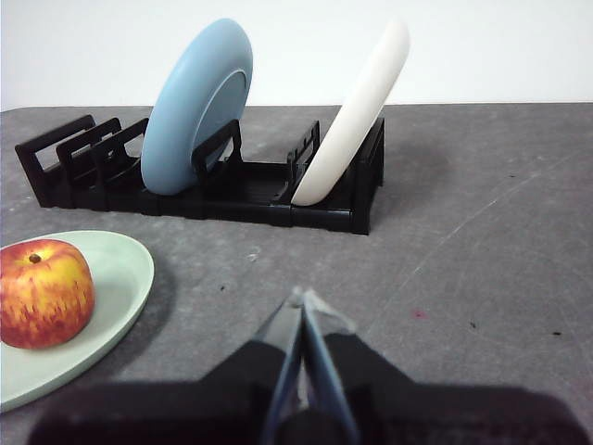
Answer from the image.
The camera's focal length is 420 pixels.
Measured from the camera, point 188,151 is 406 millimetres away.
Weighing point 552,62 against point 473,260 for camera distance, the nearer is point 473,260.
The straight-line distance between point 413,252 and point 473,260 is 48 millimetres.
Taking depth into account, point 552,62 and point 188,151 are 587 millimetres apart.
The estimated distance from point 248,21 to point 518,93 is 473 millimetres.
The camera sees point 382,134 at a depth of 455 millimetres.
